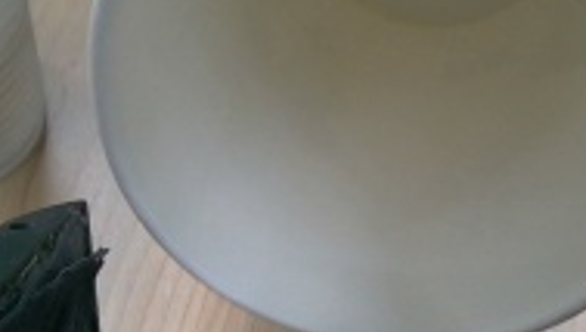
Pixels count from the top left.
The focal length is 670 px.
In this photo, of the point at (x=7, y=48) and the point at (x=48, y=318), the one closer to the camera is the point at (x=48, y=318).
The point at (x=165, y=265) appears at a camera distance of 217 millimetres.
The 3D distance between the point at (x=79, y=156) and the point at (x=429, y=305) comes to 174 millimetres.
A string stretched from the point at (x=7, y=48) to the point at (x=29, y=296) would measure 131 millimetres.
